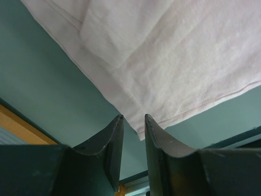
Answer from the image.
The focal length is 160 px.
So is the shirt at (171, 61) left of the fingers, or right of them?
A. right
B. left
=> A. right
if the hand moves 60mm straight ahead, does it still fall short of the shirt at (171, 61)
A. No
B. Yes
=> A. No
